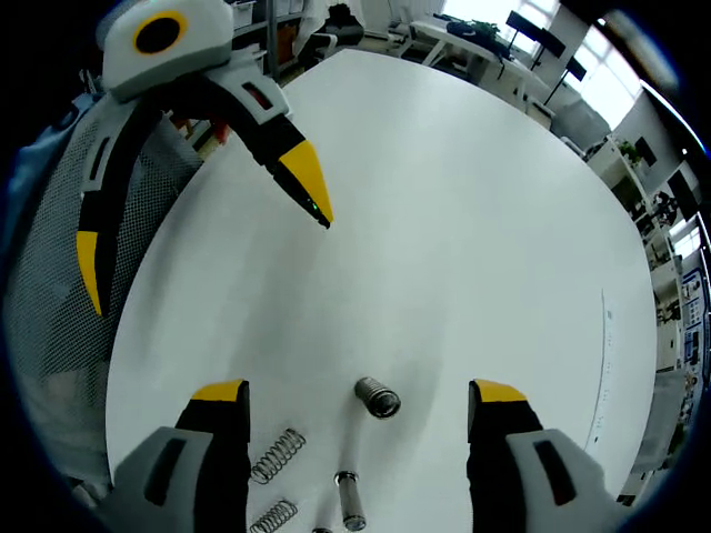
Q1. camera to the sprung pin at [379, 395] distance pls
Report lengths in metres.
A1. 0.097 m.

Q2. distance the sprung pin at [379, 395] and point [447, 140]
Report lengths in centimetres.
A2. 29.8 cm.

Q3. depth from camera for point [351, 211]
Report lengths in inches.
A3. 7.7 in.

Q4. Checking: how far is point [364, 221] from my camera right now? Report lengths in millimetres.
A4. 193 mm.

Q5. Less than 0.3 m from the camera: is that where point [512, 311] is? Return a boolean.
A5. True

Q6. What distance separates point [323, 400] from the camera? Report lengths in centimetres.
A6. 14.2 cm.

